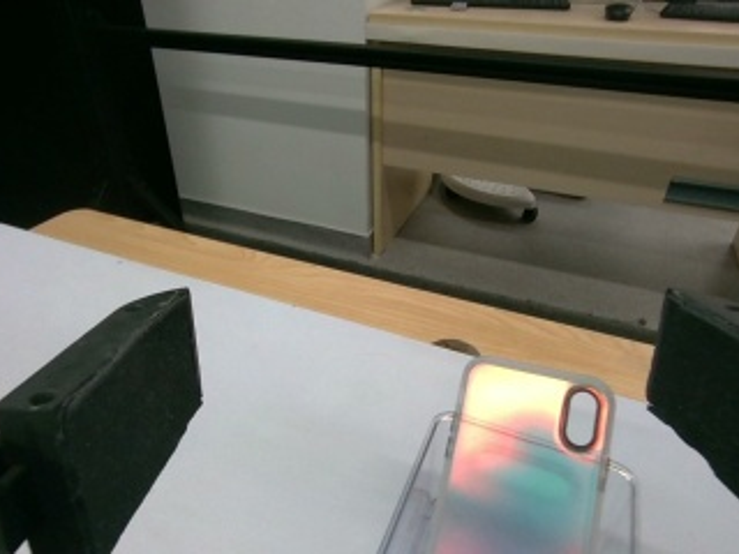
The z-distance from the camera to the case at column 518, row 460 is 24 cm.
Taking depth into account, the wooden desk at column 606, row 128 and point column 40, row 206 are 156 cm apart.
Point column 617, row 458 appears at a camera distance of 32 cm.
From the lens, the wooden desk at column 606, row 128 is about 123 cm away.
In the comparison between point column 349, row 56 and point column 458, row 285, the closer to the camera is point column 349, row 56.
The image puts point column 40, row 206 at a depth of 145 cm.
